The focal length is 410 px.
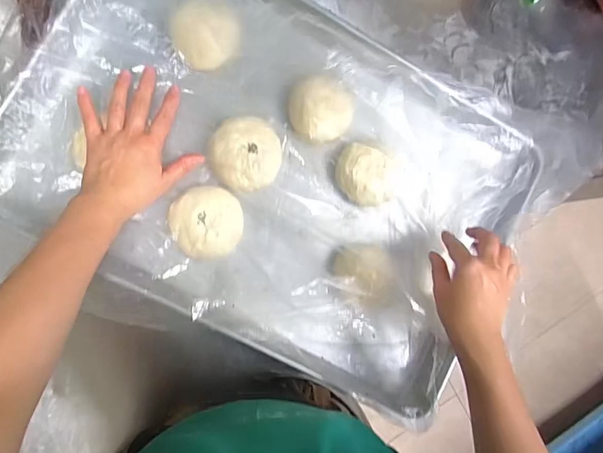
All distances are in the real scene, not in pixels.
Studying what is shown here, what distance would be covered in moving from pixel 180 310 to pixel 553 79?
0.620 metres

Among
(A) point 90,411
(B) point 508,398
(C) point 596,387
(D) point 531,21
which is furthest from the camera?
(C) point 596,387

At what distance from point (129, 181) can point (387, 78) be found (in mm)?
304

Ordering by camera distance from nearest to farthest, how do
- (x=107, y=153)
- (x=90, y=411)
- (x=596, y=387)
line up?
(x=107, y=153) < (x=90, y=411) < (x=596, y=387)

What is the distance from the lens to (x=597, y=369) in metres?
1.566

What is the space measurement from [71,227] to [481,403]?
43.2cm

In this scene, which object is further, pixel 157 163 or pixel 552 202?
pixel 552 202

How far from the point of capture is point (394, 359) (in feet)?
1.806

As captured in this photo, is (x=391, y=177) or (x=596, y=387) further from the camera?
(x=596, y=387)

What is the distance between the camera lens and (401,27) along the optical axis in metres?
0.580

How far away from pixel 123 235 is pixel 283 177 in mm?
201

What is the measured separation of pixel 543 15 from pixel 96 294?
0.732m

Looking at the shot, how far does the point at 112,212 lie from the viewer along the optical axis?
1.362 feet

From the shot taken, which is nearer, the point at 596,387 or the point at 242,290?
the point at 242,290

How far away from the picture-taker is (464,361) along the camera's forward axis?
425mm

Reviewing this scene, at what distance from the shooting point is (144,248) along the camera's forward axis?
48.6 centimetres

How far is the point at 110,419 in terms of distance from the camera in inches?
19.70

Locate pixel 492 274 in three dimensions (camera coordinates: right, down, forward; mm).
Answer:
(205, 52, 439)

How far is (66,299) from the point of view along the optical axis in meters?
0.359

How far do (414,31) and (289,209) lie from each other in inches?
12.31

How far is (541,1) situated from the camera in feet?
2.035

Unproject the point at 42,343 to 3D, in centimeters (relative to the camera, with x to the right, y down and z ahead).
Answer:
(-20.7, 9.4, 33.4)

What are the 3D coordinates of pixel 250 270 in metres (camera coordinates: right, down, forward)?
(-0.064, 0.056, 0.524)
